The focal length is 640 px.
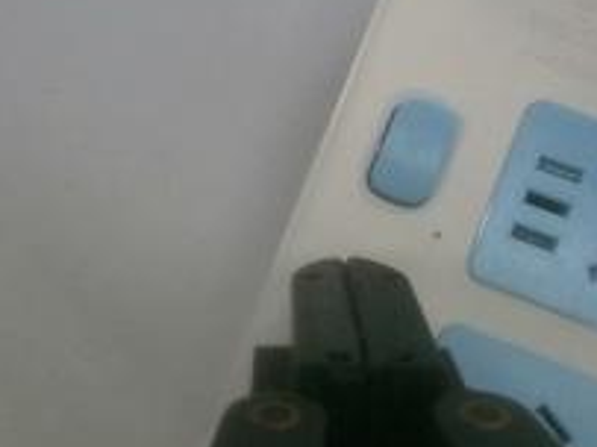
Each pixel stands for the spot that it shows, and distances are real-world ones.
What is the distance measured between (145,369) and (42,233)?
0.040 metres

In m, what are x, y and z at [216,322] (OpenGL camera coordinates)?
(-0.019, -0.022, -0.144)

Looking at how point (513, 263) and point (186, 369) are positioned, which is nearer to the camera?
point (513, 263)

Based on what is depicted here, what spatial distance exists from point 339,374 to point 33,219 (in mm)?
101

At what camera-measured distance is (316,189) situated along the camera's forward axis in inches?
4.61

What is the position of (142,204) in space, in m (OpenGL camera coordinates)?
(-0.036, 0.004, -0.148)

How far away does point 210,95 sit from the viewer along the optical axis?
15.0 cm

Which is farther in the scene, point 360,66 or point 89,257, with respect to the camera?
point 89,257

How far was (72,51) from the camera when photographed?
15.2cm

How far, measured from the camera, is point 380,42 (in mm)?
119

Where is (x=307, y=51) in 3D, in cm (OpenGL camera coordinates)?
(0.2, 3.9, -15.0)

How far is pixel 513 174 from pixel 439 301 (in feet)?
0.085

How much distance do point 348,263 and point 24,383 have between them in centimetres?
8.4

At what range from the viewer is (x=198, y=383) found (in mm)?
142

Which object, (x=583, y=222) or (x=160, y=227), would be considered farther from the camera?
(x=160, y=227)

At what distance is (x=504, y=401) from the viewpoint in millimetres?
72

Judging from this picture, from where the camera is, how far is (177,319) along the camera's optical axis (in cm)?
14.4

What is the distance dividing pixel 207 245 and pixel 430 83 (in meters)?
0.061

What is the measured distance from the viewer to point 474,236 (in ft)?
0.372

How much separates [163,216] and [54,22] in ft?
0.176

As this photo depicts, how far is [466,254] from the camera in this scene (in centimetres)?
11.3
